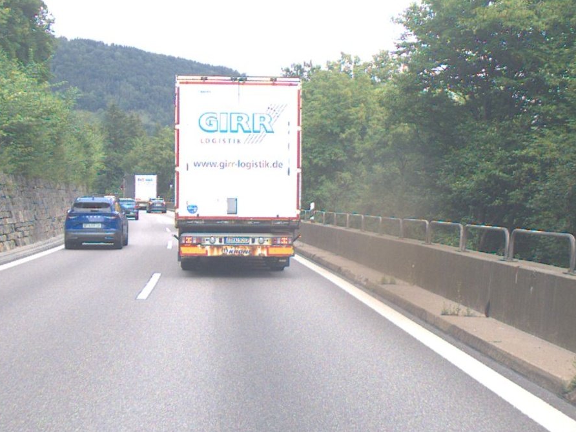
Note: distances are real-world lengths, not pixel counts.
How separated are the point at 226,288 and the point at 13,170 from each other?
16901mm

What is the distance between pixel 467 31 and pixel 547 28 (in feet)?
7.86

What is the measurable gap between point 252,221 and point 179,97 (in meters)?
2.70

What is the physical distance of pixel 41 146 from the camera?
3723cm

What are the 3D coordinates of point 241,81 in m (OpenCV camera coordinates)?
(-0.91, -2.52, 20.35)

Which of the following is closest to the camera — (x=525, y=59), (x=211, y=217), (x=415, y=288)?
(x=415, y=288)

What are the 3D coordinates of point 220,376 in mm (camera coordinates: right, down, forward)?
(-600, 1362, 9310)

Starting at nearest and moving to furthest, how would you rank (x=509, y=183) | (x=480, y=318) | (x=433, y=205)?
(x=480, y=318)
(x=509, y=183)
(x=433, y=205)

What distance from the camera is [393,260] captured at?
68.5 feet

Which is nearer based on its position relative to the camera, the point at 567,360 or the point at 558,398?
the point at 558,398

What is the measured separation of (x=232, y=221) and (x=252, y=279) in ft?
4.65

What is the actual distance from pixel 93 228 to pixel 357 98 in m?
37.5

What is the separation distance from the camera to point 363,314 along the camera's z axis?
48.8 feet

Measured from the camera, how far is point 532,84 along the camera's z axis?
98.1 feet

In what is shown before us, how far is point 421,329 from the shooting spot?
43.2ft

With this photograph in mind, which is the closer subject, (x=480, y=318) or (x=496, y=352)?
(x=496, y=352)

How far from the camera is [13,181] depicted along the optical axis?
111ft

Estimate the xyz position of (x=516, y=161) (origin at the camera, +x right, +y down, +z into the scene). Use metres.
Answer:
(6.71, -1.55, 30.80)

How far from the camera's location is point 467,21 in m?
30.8

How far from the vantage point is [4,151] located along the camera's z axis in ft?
111

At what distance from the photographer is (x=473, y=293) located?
1460cm

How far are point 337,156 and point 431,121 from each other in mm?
24784
